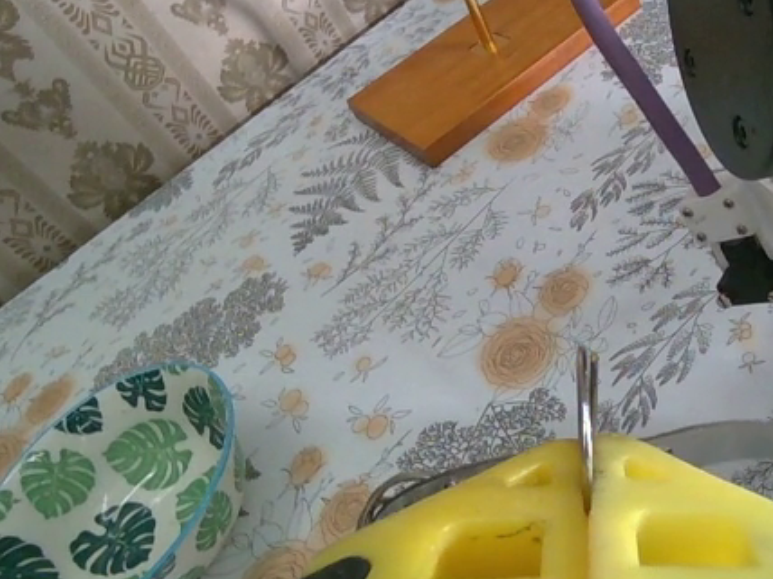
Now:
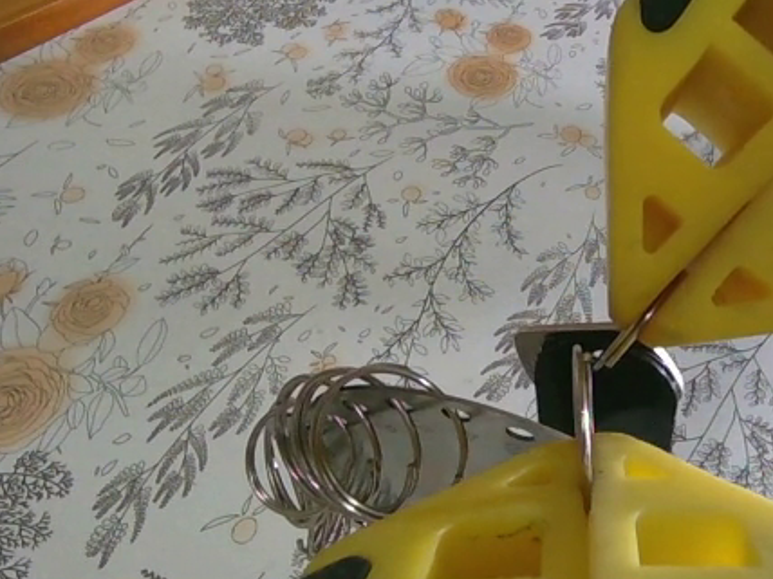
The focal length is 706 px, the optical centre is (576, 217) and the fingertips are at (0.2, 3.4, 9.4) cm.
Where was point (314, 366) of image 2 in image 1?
[733, 331]
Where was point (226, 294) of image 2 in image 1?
[657, 277]
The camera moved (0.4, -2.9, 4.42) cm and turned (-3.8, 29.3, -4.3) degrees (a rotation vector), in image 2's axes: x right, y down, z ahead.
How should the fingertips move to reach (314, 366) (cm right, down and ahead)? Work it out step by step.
Same point in image 1: (733, 331)
Lens distortion: small
Corrected for the turn = (733, 331) rotated by (3.8, -29.3, 4.3) degrees = (356, 282)
Shift in y = 282 − 366 = -84 px
Pixels from centre = 282 − 217 = 65 px
Depth = (focal length × move down − pixels from centre × move ahead) ÷ shift = (706 × (-2.9) − 65 × 4.42) ÷ (-84) = (-2047.4 − 287.3) ÷ (-84) = -2334.7 ÷ (-84) = 27.8 cm
Right of the camera = (x − centre x) × depth ÷ focal length = (314 − 576) × 27.8 ÷ 706 = -10.3 cm
Down from the camera = (y − centre y) × depth ÷ focal length = (366 − 217) × 27.8 ÷ 706 = 5.9 cm
Offset = (right, down, depth) − fingertips = (-10.3, 5.9, 27.8) − (0.2, 3.4, 9.4) = (-10.5, 2.5, 18.4) cm
Would closing now pinch that exact spot? no
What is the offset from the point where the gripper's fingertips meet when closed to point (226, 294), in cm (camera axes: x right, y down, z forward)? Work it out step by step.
Same point in image 1: (657, 277)
Lens distortion: small
Corrected for the turn = (657, 277) rotated by (3.8, -29.3, 4.3) degrees = (277, 224)
Shift in y = 224 − 294 = -70 px
Pixels from centre = 224 − 217 = 7 px
Depth = (focal length × move down − pixels from centre × move ahead) ÷ shift = (706 × (-2.9) − 7 × 4.42) ÷ (-70) = (-2047.4 − 30.94) ÷ (-70) = -2078.34 ÷ (-70) = 29.7 cm
Right of the camera ≈ -14.9 cm
Down from the camera ≈ 3.3 cm
Offset = (right, down, depth) − fingertips = (-14.9, 3.3, 29.7) − (0.2, 3.4, 9.4) = (-15.1, -0.1, 20.3) cm
Would closing now pinch that exact spot? no
